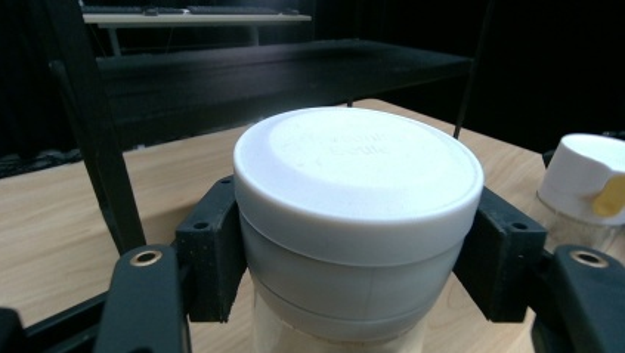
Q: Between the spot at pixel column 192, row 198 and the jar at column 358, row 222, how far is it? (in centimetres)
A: Roughly 38 cm.
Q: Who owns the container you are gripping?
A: Can't tell from the photo.
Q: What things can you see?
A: Two white-topped containers, gripper fingers, a black shelf, and a wooden surface.
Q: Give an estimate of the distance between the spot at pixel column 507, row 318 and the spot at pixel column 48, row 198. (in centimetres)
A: Roughly 49 cm.
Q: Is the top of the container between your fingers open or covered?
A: It is covered by a lid.
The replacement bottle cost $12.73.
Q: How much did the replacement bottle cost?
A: $12.73
